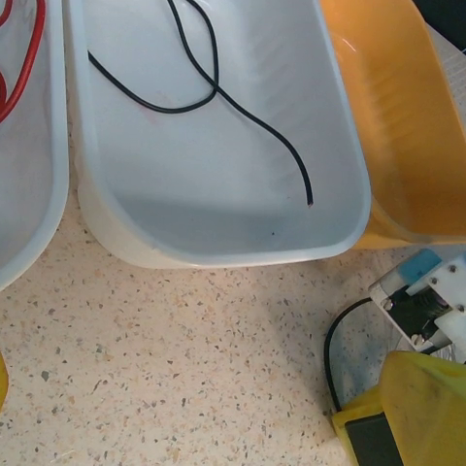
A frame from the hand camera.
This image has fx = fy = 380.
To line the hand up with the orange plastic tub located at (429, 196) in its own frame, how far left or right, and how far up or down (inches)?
Move 8.2 inches right and 1.9 inches down.
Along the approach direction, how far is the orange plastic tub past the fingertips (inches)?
Approximately 9.6 inches.
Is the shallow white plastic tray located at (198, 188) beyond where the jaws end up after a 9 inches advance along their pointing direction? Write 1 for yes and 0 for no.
0
